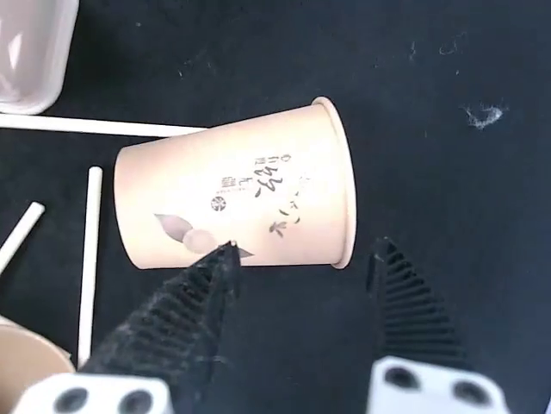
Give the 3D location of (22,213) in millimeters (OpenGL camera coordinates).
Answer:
(-117, -6, -186)

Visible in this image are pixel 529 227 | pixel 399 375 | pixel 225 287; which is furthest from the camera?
pixel 529 227

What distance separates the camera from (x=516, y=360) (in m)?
0.26

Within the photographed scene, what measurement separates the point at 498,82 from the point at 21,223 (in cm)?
25.7

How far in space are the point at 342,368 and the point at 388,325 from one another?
15.9 cm

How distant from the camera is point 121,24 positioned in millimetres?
179

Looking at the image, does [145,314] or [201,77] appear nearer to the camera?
[145,314]

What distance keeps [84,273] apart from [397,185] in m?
0.17

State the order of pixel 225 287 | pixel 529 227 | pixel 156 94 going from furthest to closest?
pixel 529 227
pixel 156 94
pixel 225 287

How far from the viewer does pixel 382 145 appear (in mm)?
214

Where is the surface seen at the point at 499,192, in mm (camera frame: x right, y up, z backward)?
(135, 5, -232)

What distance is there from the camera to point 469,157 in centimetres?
22.4

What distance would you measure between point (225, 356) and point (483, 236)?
0.549 feet

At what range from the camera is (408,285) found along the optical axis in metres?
0.10

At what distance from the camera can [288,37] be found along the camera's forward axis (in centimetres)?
19.4

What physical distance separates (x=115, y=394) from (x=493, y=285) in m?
0.24

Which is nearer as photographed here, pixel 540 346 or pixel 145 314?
pixel 145 314

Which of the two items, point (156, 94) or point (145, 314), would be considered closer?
point (145, 314)

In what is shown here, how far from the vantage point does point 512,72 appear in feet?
0.72

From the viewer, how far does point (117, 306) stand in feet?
0.66

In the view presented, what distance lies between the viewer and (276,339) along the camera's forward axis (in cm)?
22.4

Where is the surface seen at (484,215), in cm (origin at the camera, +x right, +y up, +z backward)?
(12.7, -0.8, -23.4)

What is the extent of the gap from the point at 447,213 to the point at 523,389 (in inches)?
5.60
